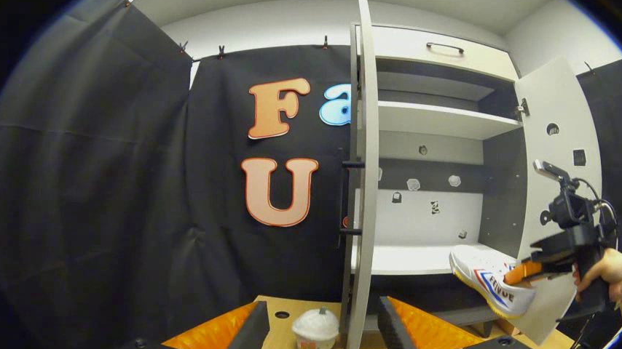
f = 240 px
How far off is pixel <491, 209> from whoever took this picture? Around 63.6 cm.
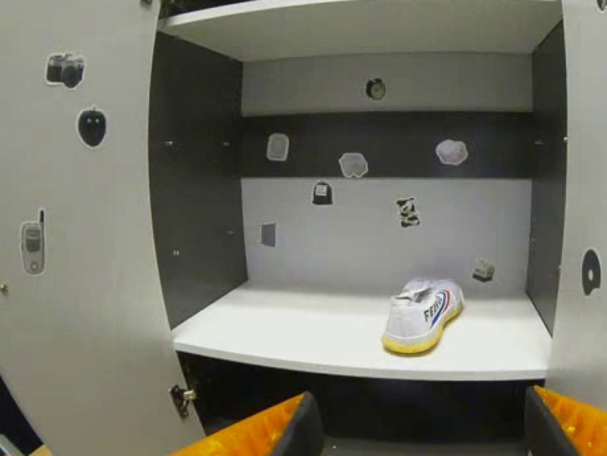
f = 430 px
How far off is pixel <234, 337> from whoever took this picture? Around 56.7 cm.
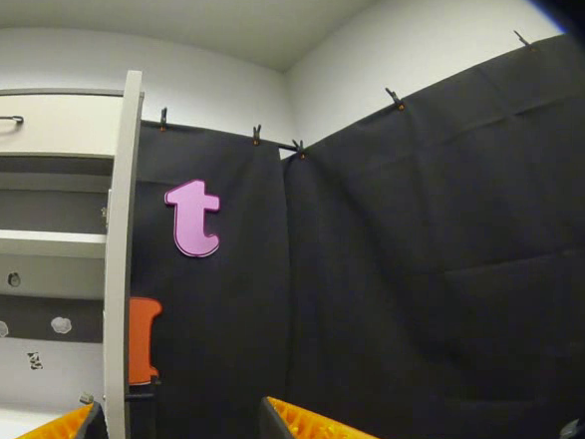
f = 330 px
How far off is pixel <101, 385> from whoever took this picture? Around 60.7 cm.
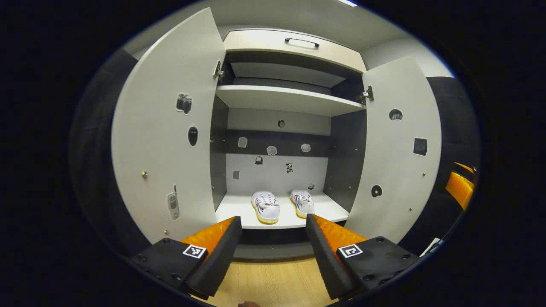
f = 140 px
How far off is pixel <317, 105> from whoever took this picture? Around 43.6 cm.
